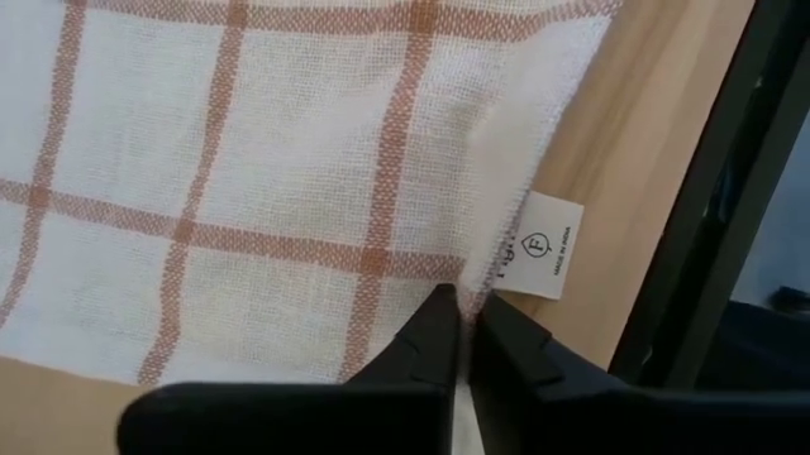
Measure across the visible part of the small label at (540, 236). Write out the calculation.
Physical span ≈ 2.6 cm
Edges: (526, 292), (551, 197)
Span in pixels = sqrt((551 - 526)^2 + (292 - 197)^2) = 98 px
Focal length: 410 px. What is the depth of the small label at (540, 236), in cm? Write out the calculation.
Depth = focal length * physical span / span in pixels = 410 * 2.6 / 98 = 10.9 cm
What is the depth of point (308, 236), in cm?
11.5
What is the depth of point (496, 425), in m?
0.073
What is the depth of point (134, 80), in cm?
12.5
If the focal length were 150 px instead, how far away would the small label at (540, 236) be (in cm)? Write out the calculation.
Depth = focal length * physical span / span in pixels = 150 * 2.6 / 98 = 4.0 cm
